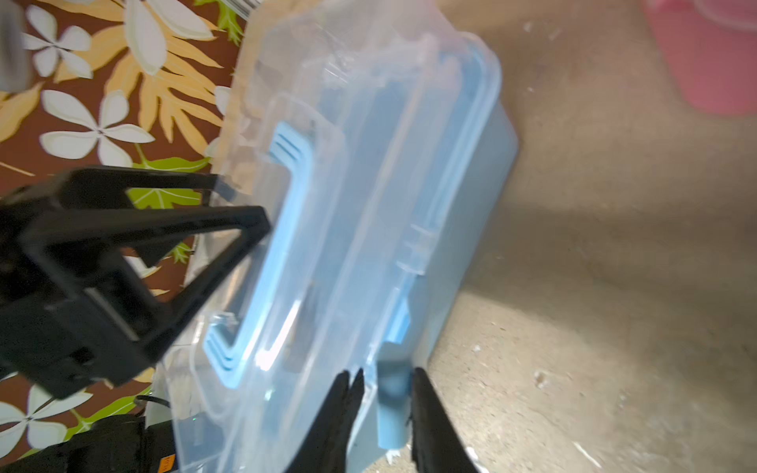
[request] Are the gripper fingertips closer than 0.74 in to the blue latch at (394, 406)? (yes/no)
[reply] yes
